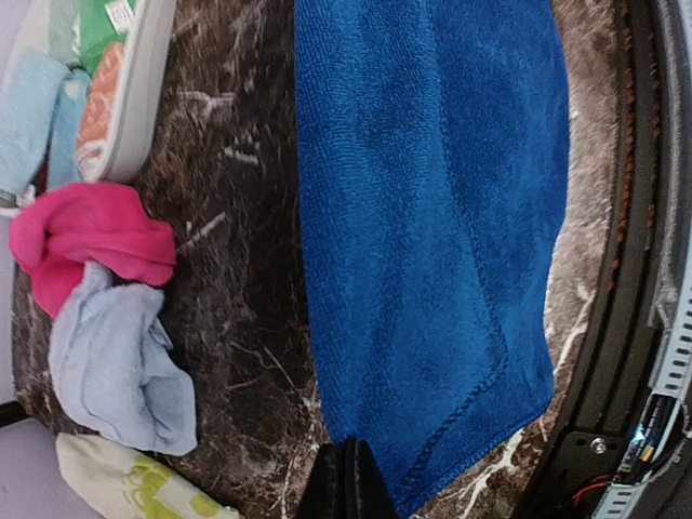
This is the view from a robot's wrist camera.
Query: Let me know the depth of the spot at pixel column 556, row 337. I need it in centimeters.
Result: 25.0 cm
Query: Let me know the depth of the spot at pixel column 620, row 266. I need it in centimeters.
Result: 23.7 cm
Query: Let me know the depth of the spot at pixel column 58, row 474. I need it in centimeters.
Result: 38.2 cm
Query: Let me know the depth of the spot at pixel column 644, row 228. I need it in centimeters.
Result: 23.0 cm
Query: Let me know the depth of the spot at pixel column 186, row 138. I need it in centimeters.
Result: 33.0 cm
